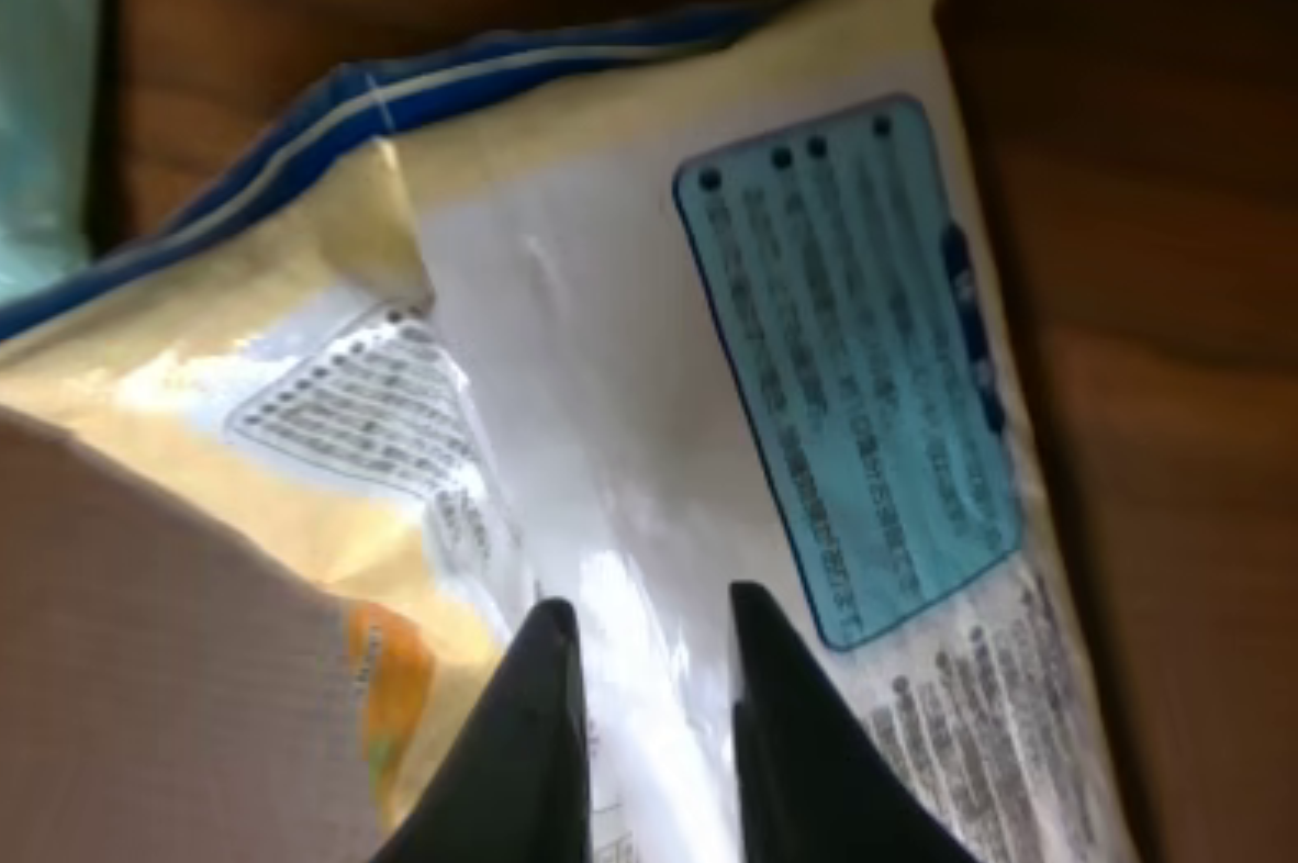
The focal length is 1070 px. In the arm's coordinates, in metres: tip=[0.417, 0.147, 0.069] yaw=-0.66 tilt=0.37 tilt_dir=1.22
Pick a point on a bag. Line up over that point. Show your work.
Bag: at (555, 344)
Where the gripper would land: (651, 582)
Offset right in the picture ≈ -0.011 m
Offset up in the picture ≈ 0.027 m
Picture right, in the arm's axes = (cos(yaw), sin(yaw)) = (cos(-0.66), sin(-0.66)) = (0.790, -0.613)
Picture up, in the arm's axes = (-sin(yaw), cos(yaw)) = (0.613, 0.790)
Move = offset right × picture right + offset up × picture up = -0.011 × (0.790, -0.613) + 0.027 × (0.613, 0.790) = (0.008, 0.028) m
Target = tip + move = (0.417, 0.147) + (0.008, 0.028) = (0.425, 0.175) m
Distance to move = √(0.008² + 0.028²) = 0.029 m
Already lined up (within 0.02 m)? 0.029 ≥ 0.02, so no
